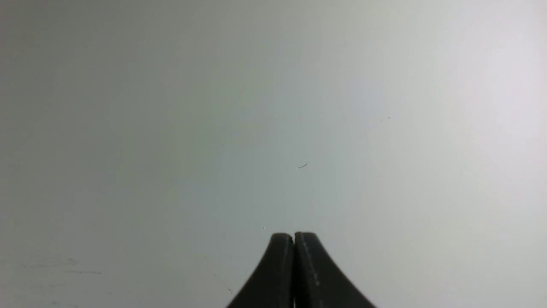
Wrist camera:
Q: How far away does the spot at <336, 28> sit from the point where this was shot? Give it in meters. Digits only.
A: 0.831
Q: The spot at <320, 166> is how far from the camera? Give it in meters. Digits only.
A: 0.832
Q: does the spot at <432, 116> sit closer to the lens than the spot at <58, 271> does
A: Yes
